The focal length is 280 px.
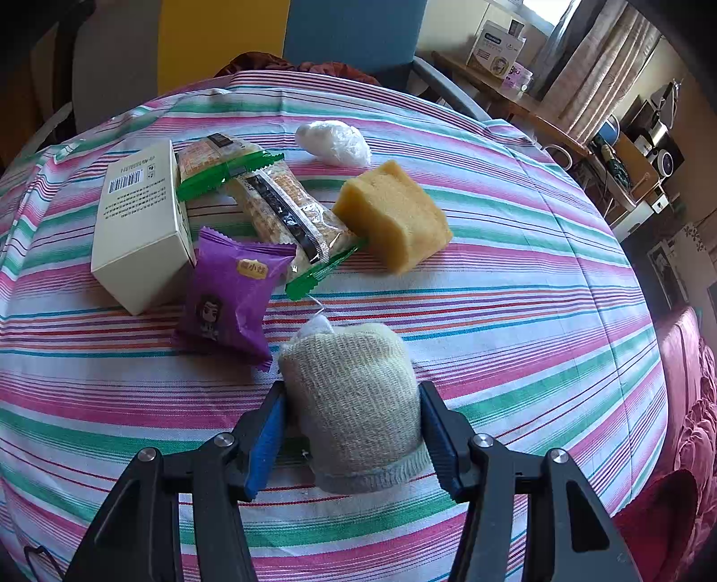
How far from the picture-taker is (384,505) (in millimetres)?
113

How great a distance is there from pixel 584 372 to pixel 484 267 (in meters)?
0.138

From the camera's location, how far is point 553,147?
0.556m

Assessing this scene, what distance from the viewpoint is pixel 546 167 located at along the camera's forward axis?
0.349 metres

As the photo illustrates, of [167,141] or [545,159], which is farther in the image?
[545,159]

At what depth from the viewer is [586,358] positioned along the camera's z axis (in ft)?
0.608

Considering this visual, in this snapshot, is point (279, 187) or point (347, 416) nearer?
point (347, 416)

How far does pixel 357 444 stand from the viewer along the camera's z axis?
0.095 metres

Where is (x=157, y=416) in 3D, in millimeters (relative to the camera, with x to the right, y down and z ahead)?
(-101, 54, 109)

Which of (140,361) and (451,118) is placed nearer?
(140,361)

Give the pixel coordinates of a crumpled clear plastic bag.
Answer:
[334, 143]

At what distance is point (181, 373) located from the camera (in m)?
0.122

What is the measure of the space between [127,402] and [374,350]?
135 millimetres

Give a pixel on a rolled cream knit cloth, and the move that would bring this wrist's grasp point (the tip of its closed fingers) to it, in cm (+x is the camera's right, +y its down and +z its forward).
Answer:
[354, 403], offset (0.0, -0.3, -3.0)

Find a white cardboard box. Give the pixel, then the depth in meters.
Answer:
(139, 224), 0.098 meters

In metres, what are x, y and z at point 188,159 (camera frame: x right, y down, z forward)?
(-0.109, -0.103, 0.139)

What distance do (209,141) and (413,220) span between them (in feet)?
0.543

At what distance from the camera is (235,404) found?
0.123 m

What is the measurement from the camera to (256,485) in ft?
0.221

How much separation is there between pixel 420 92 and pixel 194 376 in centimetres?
125.2
